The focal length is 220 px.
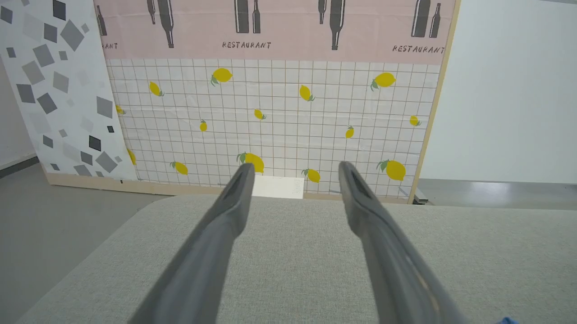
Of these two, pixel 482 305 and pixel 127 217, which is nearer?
pixel 482 305

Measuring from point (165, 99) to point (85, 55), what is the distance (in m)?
0.354

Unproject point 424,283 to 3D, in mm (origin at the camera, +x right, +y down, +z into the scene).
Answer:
(36, 34, 55)

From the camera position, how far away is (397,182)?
921mm

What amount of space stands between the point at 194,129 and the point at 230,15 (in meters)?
0.456

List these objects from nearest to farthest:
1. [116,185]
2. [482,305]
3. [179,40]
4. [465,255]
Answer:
[482,305]
[465,255]
[179,40]
[116,185]

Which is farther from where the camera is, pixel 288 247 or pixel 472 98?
pixel 472 98

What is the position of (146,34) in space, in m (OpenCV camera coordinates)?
(-0.516, -0.434, 0.787)

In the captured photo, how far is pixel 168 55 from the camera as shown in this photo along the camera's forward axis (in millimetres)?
811

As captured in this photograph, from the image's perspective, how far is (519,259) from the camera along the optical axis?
28.3 cm

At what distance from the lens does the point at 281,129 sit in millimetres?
888

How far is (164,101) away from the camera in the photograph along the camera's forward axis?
883 millimetres

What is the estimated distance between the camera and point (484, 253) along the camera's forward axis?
29.6cm

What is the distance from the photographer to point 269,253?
30.3 cm

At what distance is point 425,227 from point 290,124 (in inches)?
24.07

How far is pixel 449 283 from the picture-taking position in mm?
253

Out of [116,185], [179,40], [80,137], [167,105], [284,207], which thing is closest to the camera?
[284,207]

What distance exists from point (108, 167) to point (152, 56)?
61.0 cm

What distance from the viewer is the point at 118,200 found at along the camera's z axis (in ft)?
3.457

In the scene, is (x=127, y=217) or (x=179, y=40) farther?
(x=127, y=217)

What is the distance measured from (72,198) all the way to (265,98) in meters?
1.126

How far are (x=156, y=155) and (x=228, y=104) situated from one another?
1.424 feet

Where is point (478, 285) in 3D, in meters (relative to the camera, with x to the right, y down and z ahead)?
(0.230, 0.161, 0.250)
